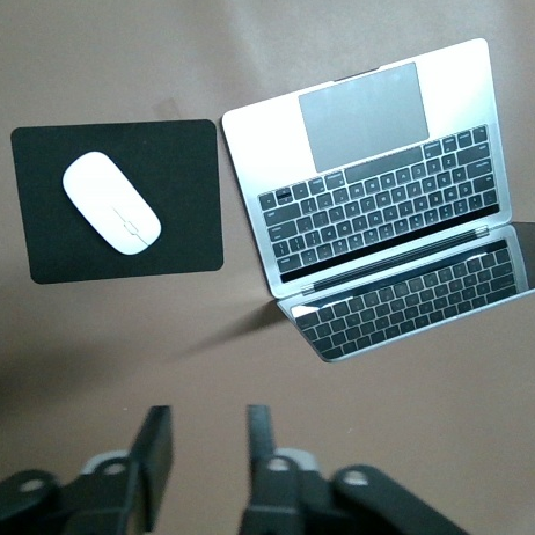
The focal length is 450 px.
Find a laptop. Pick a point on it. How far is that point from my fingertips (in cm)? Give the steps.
Where the fingertips would meet: pixel (209, 431), depth ≈ 16.4 cm
Laptop: pixel (371, 175), depth ≈ 49.5 cm
Ahead = object depth − fingertip depth = 49.5 − 16.4 = 33.1 cm
Right of the fingertips ≈ 15.8 cm
Down from the fingertips ≈ -15.8 cm
Distance = √(ahead² + right² + down²) = √(33.1² + 15.8² + (-15.8)²) = 39.9 cm
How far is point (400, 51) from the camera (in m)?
0.478
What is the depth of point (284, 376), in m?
0.540
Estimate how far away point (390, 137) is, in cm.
48.9
